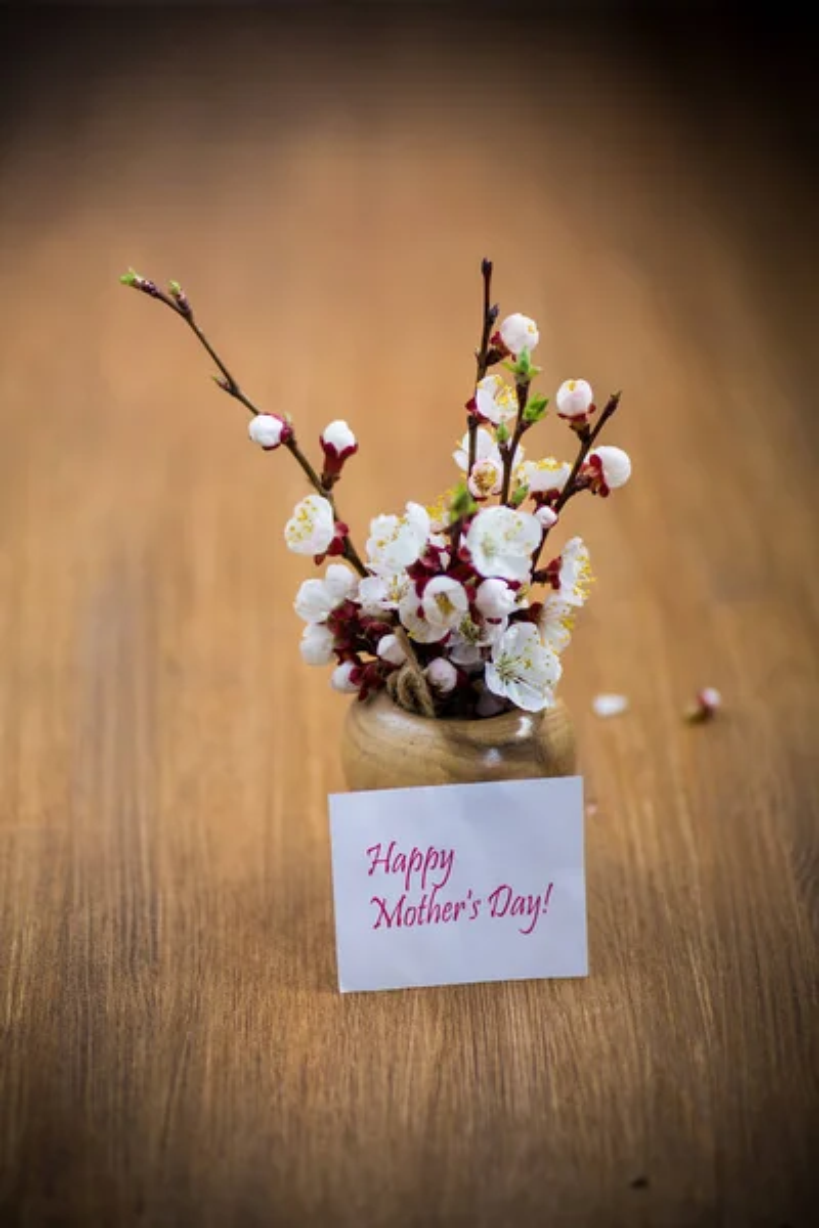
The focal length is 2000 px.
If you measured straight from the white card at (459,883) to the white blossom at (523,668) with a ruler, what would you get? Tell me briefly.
That's roughly 2.7 inches.
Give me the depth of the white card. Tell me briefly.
Roughly 24.0 inches from the viewpoint.
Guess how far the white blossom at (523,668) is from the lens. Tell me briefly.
Its depth is about 23.5 inches.
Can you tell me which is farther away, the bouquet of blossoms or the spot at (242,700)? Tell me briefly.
The spot at (242,700) lies farther out.
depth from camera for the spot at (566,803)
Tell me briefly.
Roughly 23.9 inches from the viewpoint.
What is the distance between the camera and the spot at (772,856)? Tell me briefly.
About 27.0 inches.
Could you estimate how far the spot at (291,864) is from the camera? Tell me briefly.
Close to 27.3 inches.
